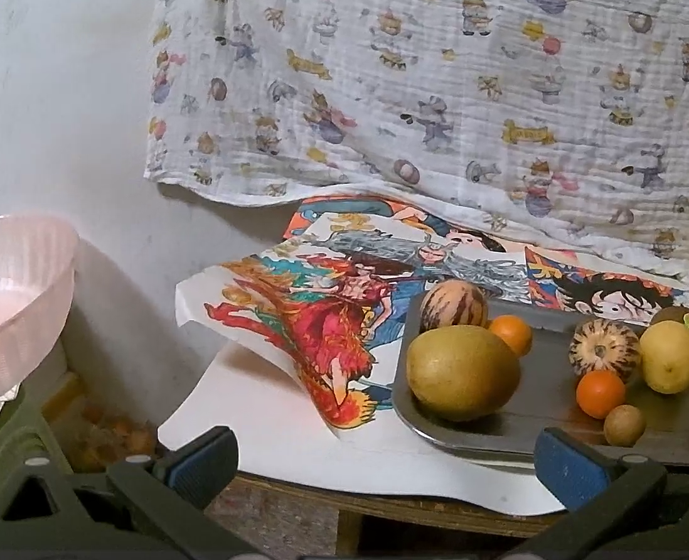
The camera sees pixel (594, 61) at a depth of 0.496 metres.
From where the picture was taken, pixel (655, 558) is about 0.046 metres away.
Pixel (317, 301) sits 0.365 metres from the camera.
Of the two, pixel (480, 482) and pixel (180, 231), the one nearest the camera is pixel (480, 482).
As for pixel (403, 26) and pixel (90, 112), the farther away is pixel (90, 112).
